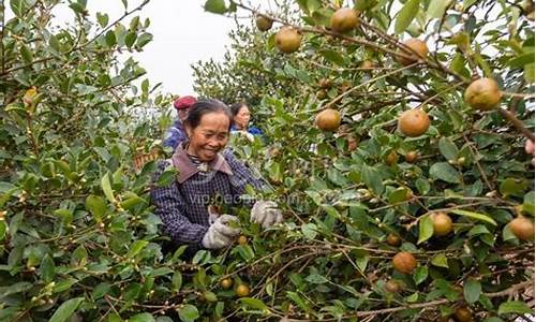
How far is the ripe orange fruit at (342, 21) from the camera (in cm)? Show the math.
Edges: (329, 20), (359, 20)
Real span ≈ 4.5 cm
Span in the image = 359 − 329 = 30 px
Focal length ≈ 600 px
Depth = focal length × real span / span in the image = 600 × 4.5 / 30 = 90.0 cm
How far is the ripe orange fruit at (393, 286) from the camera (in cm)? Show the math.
Edges: (385, 286), (402, 286)
Real span ≈ 3.4 cm
Span in the image = 402 − 385 = 17 px
Depth = focal length × real span / span in the image = 600 × 3.4 / 17 = 120.0 cm
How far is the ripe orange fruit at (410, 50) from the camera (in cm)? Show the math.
Edges: (396, 56), (427, 55)
Real span ≈ 4.9 cm
Span in the image = √((427 − 396)² + (56 − 55)²) = 31 px
Depth = focal length × real span / span in the image = 600 × 4.9 / 31 = 94.8 cm
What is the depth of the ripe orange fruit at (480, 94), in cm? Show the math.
Edges: (463, 94), (502, 94)
Real span ≈ 5.3 cm
Span in the image = 502 − 463 = 39 px
Depth = focal length × real span / span in the image = 600 × 5.3 / 39 = 81.5 cm
